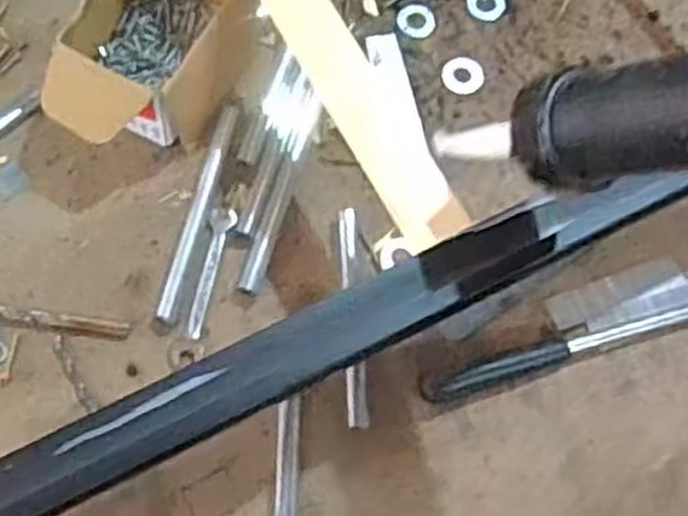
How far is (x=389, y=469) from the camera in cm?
58.3

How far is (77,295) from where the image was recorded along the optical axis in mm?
586

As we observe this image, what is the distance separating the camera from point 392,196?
0.536 metres

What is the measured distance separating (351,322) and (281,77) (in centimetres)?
25.0

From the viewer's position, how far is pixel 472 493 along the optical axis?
0.587m

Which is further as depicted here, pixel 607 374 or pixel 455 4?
pixel 455 4

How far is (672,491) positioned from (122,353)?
116.7 cm

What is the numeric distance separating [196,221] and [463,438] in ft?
0.771

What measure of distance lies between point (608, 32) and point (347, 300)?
374mm

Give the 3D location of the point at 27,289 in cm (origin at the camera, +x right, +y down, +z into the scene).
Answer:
(-22.3, 2.3, 57.9)

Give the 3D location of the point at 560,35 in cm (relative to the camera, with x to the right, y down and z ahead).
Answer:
(16.9, -17.8, 71.6)

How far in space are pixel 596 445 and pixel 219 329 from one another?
263 mm

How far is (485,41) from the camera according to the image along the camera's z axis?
0.709m

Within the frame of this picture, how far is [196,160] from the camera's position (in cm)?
63.8

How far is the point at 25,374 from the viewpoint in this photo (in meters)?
0.563

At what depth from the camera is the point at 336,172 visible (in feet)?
2.147

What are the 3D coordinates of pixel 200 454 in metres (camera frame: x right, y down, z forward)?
(-0.097, 0.132, 0.571)

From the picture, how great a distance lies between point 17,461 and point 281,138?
0.308 m

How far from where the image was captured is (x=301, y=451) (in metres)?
0.574
